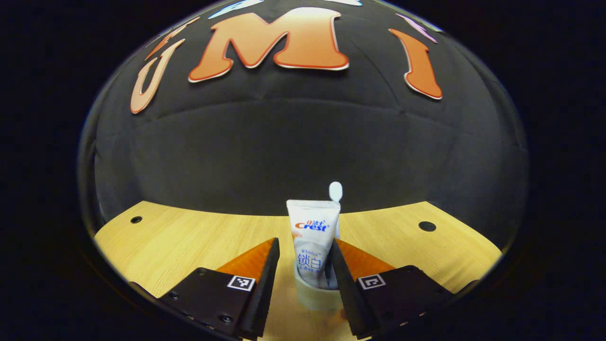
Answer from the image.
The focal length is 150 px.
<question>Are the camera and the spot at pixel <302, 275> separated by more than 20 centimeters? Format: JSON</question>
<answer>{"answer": false}</answer>
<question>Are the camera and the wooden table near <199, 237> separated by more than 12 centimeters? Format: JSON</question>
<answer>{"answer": true}</answer>
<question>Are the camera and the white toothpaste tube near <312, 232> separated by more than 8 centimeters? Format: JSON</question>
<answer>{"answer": true}</answer>
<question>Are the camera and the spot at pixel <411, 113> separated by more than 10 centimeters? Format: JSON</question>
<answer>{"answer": true}</answer>
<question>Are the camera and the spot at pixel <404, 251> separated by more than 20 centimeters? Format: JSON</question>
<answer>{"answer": true}</answer>
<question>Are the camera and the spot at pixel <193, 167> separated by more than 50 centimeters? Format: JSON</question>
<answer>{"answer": false}</answer>
